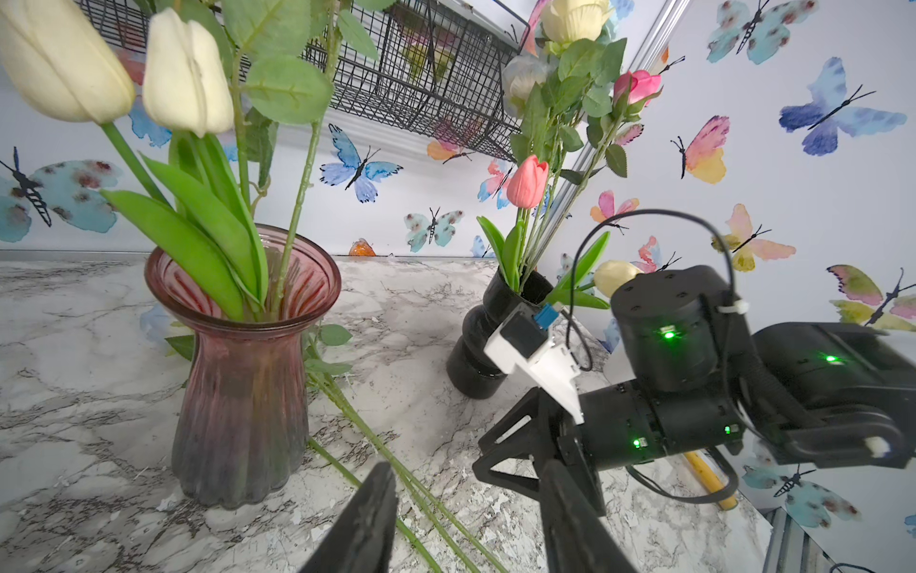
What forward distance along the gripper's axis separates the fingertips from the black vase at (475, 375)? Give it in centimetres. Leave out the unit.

30.0

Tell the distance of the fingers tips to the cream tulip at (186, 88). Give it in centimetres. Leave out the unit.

18.1

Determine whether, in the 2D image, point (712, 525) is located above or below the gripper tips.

below

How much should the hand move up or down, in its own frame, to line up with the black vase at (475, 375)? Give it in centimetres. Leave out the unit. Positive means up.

-22.1

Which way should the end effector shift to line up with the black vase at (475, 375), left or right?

right

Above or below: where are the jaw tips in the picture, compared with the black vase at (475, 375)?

below

